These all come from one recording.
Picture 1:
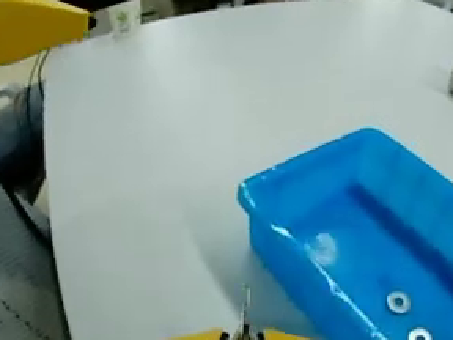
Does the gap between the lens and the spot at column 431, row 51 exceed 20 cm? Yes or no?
Yes.

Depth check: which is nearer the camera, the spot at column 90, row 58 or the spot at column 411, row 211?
The spot at column 411, row 211.

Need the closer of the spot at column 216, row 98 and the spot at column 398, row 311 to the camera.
The spot at column 398, row 311.

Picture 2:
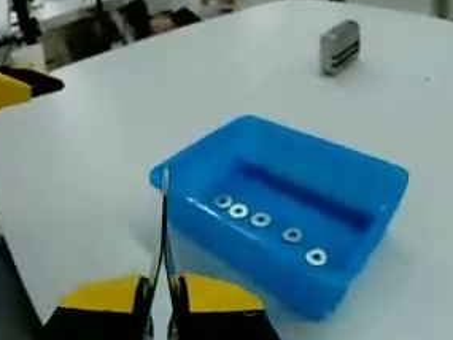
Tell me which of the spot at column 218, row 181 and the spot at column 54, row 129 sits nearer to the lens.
The spot at column 218, row 181.

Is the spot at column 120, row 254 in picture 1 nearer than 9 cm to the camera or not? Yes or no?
No.

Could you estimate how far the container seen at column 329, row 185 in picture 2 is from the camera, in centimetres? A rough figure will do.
28 cm.

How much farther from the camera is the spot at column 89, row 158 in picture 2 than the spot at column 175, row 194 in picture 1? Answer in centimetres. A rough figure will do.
11 cm.

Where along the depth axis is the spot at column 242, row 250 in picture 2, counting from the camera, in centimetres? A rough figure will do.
21 cm.

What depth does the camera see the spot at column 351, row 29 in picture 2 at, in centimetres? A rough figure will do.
51 cm.

